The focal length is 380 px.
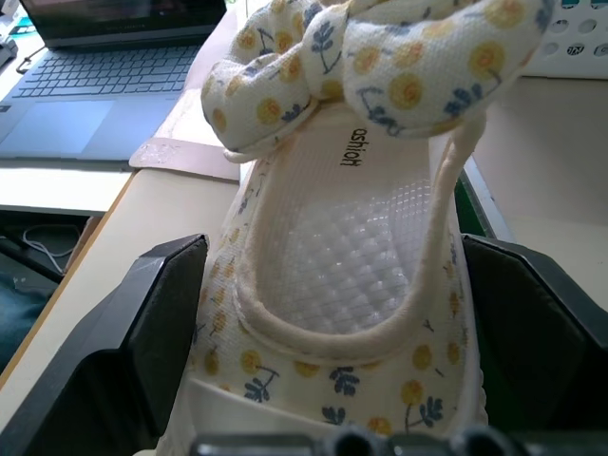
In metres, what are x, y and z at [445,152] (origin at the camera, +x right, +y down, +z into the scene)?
(0.036, -0.020, 0.095)

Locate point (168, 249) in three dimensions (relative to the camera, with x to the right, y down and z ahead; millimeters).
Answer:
(-32, 4, 88)

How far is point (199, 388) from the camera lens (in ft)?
0.26

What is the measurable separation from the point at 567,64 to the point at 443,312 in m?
0.25

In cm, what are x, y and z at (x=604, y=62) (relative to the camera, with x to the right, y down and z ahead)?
(18.9, -10.7, 23.2)

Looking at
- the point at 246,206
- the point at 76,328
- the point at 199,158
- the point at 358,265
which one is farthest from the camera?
the point at 199,158

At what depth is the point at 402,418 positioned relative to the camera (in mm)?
71

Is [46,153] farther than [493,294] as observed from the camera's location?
Yes

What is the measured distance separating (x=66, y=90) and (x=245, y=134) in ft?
1.74

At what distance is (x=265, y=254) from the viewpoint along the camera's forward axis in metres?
0.09

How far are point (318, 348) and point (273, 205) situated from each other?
0.04 meters

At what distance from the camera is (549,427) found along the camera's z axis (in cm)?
6.6

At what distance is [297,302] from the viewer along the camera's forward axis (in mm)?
83

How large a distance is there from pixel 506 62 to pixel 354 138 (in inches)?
1.91

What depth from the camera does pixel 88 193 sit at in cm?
39.0

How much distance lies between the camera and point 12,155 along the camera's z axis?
43.9 cm

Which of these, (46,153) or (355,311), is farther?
(46,153)

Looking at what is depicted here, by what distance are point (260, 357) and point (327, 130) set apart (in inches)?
2.52

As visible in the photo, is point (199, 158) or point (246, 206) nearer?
point (246, 206)

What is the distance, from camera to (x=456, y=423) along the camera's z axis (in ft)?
0.22

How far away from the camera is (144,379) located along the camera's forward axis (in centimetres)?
6.3

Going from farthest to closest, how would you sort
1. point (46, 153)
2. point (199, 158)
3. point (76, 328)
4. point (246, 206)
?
point (46, 153) > point (199, 158) > point (246, 206) > point (76, 328)
